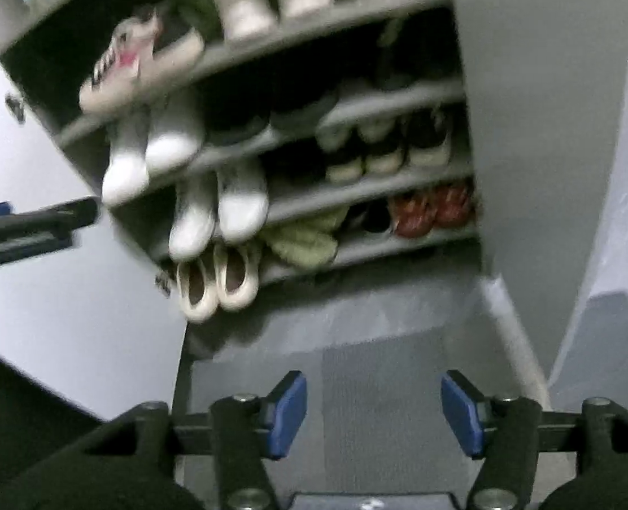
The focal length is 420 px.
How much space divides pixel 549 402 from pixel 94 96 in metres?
1.061

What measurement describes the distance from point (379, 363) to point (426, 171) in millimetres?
473

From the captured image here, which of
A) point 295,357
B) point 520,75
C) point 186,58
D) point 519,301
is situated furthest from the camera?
point 295,357

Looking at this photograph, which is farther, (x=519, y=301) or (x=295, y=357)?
(x=295, y=357)

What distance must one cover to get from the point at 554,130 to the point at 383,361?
0.706 metres

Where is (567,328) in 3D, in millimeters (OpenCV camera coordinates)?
(386, 106, 549)

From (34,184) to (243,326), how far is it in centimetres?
74.4

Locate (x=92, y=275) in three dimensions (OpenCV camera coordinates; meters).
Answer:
(-0.418, 0.027, 0.708)

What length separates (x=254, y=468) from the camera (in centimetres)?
6.7

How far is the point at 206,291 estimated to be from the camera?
0.950 m

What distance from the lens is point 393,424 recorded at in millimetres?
857

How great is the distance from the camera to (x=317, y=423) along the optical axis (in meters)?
0.921

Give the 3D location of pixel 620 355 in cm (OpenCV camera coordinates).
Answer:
(70.4, 21.9, 75.9)

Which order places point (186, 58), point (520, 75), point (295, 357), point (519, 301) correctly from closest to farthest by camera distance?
1. point (520, 75)
2. point (186, 58)
3. point (519, 301)
4. point (295, 357)

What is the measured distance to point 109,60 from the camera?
57.9 cm

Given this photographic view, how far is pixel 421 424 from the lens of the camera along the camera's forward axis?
0.835 meters

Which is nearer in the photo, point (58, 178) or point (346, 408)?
point (58, 178)

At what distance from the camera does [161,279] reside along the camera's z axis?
89.9 cm

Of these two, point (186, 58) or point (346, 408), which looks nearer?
point (186, 58)

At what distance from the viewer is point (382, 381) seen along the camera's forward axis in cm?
94.0

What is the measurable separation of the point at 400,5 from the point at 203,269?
0.697m

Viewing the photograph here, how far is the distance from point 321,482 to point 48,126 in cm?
91.2

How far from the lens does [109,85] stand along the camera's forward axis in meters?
0.577
